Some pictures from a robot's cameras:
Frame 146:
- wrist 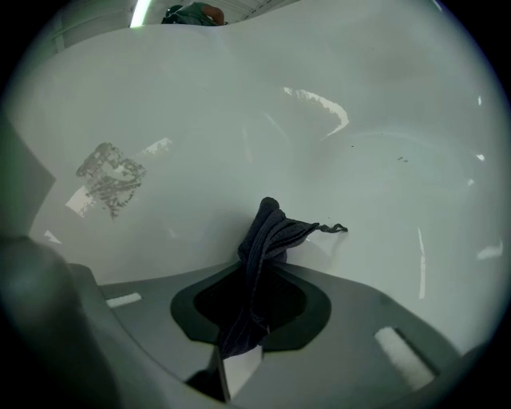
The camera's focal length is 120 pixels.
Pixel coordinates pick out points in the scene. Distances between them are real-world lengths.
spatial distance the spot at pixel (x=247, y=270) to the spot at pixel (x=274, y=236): 29 mm.
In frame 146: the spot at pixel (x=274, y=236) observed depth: 83 mm.
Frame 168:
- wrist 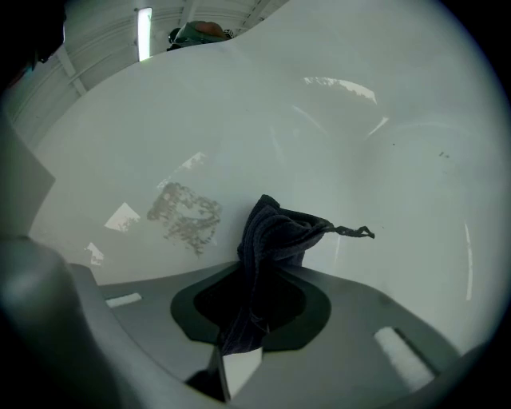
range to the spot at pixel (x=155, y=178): 99 mm.
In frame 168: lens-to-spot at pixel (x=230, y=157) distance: 133 mm.
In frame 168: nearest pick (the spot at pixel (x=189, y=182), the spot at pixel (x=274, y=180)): The spot at pixel (x=189, y=182).
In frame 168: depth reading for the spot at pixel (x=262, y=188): 141 mm.
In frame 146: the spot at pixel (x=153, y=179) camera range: 94 mm.
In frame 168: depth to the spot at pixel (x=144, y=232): 88 mm.
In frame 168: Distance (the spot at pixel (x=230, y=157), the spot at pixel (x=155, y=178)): 84 mm.
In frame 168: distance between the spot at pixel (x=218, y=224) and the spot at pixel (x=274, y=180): 84 mm.
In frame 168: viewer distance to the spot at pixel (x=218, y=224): 118 mm.
